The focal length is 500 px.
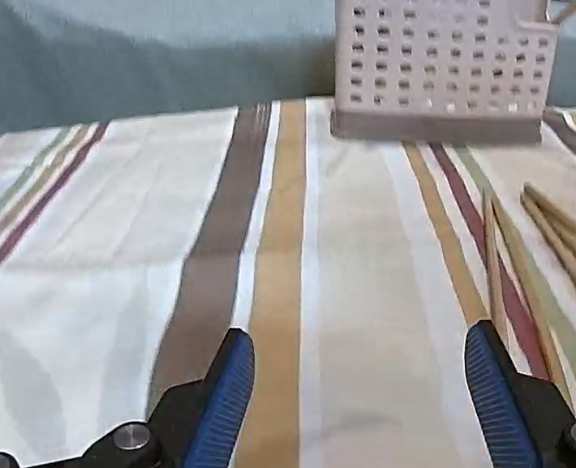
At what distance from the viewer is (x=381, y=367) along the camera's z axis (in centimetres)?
20.4

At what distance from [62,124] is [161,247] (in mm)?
380

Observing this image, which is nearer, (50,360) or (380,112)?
(50,360)

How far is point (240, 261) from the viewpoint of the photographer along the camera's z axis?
26.9 cm

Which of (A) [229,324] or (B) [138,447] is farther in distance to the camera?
(A) [229,324]

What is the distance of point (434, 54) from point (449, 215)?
13.9 cm

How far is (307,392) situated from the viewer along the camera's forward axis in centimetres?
19.6

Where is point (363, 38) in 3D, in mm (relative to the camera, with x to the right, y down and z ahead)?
(54, -149, 355)

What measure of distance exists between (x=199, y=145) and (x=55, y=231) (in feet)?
0.476

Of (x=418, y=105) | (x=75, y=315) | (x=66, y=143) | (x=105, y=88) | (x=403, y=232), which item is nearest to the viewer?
(x=75, y=315)

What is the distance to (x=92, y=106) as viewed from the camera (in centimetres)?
55.0

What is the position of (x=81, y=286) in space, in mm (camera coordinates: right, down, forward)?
(-113, 29, 253)

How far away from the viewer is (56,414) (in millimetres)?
187

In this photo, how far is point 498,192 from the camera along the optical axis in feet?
1.057

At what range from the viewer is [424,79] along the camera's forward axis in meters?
0.365

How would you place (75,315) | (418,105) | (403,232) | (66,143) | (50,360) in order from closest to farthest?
(50,360) → (75,315) → (403,232) → (418,105) → (66,143)

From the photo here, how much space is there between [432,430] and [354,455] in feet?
0.104

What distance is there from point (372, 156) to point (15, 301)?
270 millimetres

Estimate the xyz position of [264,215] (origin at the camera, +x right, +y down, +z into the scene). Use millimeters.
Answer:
(-14, -12, 310)

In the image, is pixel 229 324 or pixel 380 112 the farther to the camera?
pixel 380 112

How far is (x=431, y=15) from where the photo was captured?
13.27 inches

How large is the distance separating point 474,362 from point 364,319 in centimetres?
12.1

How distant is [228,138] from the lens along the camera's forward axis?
1.338ft
